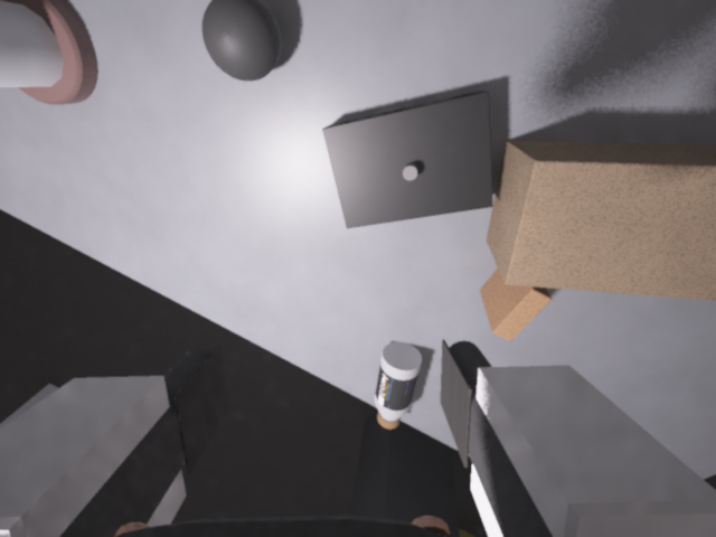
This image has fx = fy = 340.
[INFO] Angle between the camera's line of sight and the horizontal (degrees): 60 deg
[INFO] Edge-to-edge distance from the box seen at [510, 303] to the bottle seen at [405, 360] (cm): 10.1 cm
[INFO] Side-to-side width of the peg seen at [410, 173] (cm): 1.2 cm
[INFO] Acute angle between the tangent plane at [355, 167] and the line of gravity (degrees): 90 deg
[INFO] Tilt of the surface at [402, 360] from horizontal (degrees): 90 deg
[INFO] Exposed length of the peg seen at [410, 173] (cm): 1.1 cm
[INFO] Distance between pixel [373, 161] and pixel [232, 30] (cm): 13.3 cm
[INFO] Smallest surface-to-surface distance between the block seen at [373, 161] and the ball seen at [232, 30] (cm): 5.8 cm
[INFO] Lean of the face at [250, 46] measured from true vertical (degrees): 54 deg
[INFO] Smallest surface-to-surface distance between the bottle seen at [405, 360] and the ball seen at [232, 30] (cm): 29.8 cm
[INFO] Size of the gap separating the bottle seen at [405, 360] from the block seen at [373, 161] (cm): 16.0 cm
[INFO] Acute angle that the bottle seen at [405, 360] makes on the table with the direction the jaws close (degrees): 83 deg
